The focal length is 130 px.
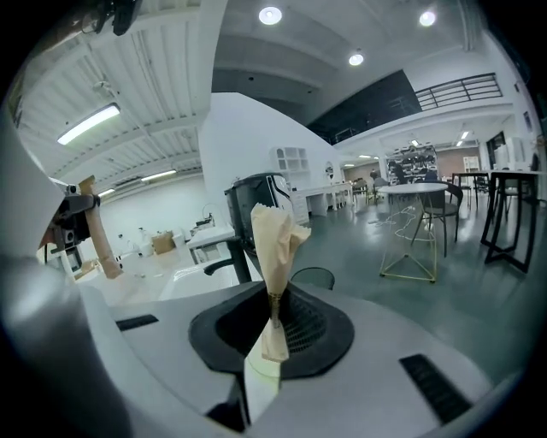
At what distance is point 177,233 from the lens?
175.27 inches

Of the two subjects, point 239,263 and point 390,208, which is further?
point 390,208

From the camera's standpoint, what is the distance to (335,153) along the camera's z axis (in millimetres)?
4301

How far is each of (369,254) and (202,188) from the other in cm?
559.2

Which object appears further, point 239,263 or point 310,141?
point 310,141

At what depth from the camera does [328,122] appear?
679.6 centimetres

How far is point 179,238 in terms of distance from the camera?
430.9 centimetres

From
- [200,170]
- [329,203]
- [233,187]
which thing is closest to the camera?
[233,187]

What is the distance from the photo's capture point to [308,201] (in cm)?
367.1

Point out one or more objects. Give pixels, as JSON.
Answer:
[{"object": "wrapper", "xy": [274, 243]}]

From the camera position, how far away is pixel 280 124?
3121 mm

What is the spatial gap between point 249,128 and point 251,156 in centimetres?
74.1

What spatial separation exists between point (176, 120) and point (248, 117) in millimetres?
1661

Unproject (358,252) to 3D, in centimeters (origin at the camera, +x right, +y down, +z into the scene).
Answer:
(93.5, 40.2, 127.9)

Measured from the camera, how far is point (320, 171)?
3780mm

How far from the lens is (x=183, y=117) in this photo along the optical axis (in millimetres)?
1762

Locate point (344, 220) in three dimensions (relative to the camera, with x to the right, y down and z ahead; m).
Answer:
(1.486, 0.067, 2.563)

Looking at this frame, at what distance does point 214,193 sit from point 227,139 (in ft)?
5.098
